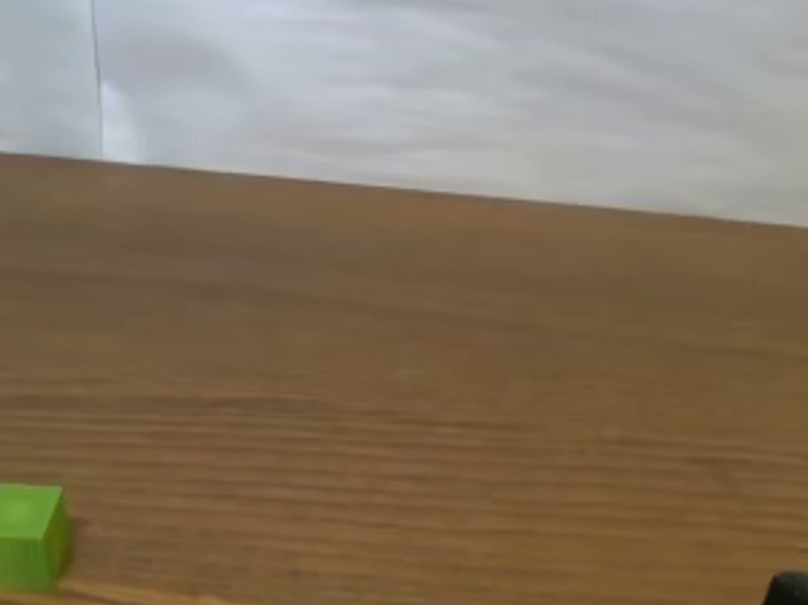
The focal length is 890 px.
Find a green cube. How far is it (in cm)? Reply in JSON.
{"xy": [22, 528], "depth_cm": 30.9}
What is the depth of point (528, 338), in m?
0.476
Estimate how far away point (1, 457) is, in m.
0.377
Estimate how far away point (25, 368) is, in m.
0.433
